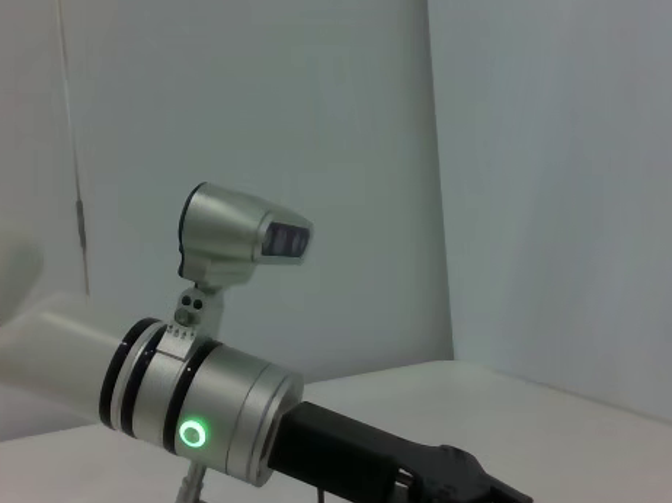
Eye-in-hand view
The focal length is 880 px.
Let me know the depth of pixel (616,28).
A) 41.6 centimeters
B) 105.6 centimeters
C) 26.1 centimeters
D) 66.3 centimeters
D) 66.3 centimeters
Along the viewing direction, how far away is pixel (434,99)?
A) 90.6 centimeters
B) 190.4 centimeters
A) 90.6 centimeters
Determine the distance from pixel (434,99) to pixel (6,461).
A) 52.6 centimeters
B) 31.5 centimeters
A) 52.6 centimeters
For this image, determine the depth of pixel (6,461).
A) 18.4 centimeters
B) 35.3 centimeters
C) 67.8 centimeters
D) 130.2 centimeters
C) 67.8 centimeters
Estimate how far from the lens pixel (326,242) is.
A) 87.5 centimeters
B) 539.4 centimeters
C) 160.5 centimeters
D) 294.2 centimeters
A) 87.5 centimeters
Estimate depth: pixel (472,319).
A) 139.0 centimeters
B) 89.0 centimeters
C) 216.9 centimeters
B) 89.0 centimeters
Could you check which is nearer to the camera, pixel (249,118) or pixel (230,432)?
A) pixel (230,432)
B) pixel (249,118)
A) pixel (230,432)
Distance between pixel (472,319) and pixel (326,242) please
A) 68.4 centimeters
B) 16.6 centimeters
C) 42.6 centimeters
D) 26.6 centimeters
B) 16.6 centimeters
